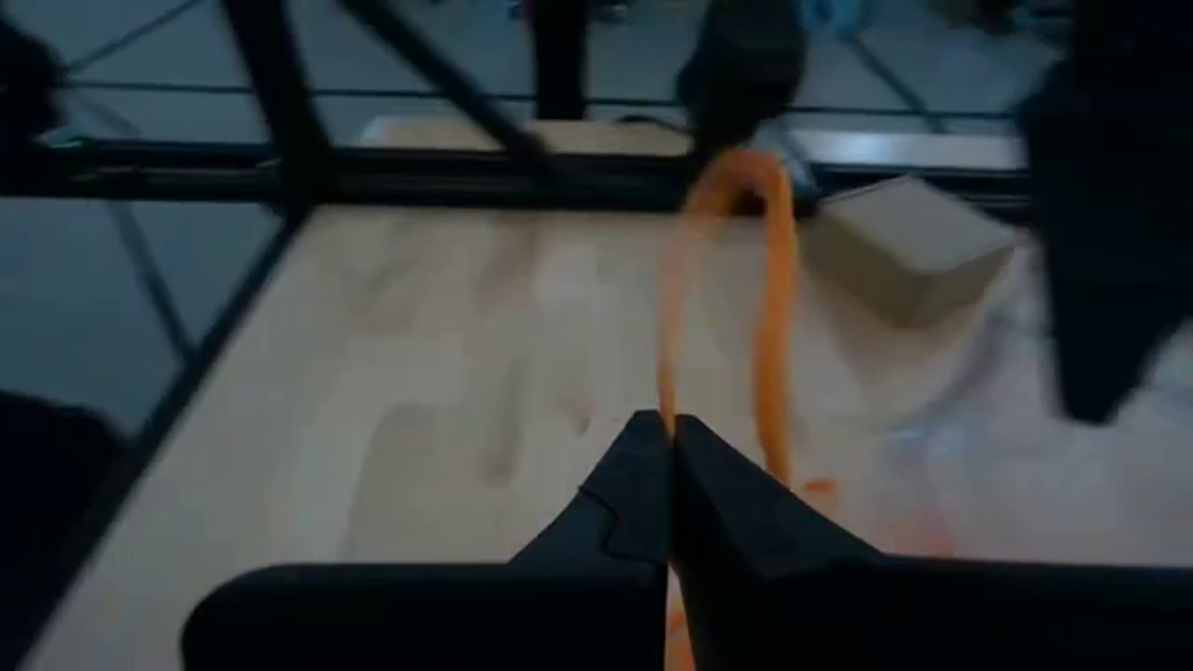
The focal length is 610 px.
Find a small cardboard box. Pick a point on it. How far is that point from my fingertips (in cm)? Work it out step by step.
Where the fingertips would meet: pixel (661, 440), depth: about 10.9 cm
Small cardboard box: pixel (901, 243), depth: about 43.5 cm
Ahead = object depth - fingertip depth = 43.5 - 10.9 = 32.6 cm
Right of the fingertips: about 20.5 cm
Down from the fingertips: about -8.7 cm
Total distance = sqrt(ahead^2 + right^2 + down^2) = sqrt(32.6^2 + 20.5^2 + (-8.7)^2) = 39.5 cm
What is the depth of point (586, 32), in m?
0.84
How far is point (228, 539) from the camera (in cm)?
30.6
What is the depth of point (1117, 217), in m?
0.15
